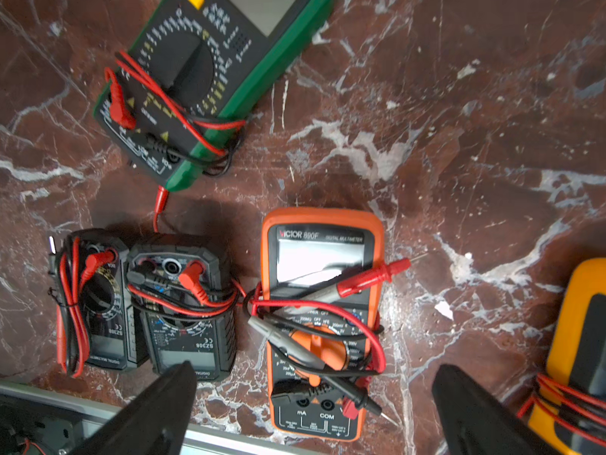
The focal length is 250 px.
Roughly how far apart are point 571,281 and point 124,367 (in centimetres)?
35.4

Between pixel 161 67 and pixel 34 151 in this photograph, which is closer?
pixel 161 67

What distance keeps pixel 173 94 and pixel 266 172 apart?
7.8 centimetres

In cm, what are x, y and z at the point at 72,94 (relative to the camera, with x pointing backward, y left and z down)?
(-23.3, 20.3, -11.0)

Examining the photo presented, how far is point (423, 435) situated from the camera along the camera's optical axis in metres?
0.216

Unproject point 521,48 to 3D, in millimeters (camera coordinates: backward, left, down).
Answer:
(-161, -142, -108)

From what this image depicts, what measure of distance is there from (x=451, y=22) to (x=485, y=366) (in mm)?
236

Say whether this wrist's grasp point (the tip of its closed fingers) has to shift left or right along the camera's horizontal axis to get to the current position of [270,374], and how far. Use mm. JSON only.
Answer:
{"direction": "left", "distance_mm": 28}

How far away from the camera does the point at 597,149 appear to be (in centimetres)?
16.0

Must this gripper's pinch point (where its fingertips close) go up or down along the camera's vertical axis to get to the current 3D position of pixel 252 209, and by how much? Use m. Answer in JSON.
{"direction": "up", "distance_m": 0.065}

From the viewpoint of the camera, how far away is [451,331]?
19.8 centimetres

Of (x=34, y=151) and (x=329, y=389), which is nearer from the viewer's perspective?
(x=329, y=389)

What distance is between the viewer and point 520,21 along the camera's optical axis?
0.520 ft

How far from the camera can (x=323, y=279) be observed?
0.555 feet

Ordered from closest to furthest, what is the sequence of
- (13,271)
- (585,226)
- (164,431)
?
(164,431), (585,226), (13,271)

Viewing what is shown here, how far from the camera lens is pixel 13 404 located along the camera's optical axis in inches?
11.87

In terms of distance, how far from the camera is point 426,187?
0.185 metres

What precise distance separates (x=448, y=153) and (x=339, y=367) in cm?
16.1

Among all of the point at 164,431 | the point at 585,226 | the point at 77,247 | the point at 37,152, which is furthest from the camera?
the point at 37,152

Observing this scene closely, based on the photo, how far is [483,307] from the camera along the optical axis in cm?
19.0

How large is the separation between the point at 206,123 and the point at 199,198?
0.238 feet

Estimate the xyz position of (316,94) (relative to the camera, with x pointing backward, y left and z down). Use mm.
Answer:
(-191, -11, -93)

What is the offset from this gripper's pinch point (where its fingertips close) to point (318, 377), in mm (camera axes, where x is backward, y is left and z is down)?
(-84, -7, 47)

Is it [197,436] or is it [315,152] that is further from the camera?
[197,436]

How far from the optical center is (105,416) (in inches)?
11.32

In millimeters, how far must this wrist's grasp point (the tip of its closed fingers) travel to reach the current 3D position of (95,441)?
63

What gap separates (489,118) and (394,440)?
25.4cm
